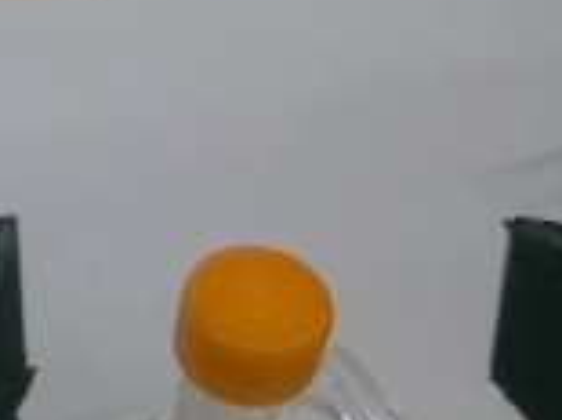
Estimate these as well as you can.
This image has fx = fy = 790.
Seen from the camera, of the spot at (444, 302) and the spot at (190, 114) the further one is the spot at (190, 114).
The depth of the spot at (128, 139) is 32.4 centimetres.
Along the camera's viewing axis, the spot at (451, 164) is 36.0 centimetres out.
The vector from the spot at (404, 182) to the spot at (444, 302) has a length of 6.7 centimetres.
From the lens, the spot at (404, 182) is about 34.2 centimetres away.
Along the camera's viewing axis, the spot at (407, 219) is 32.5 centimetres out.
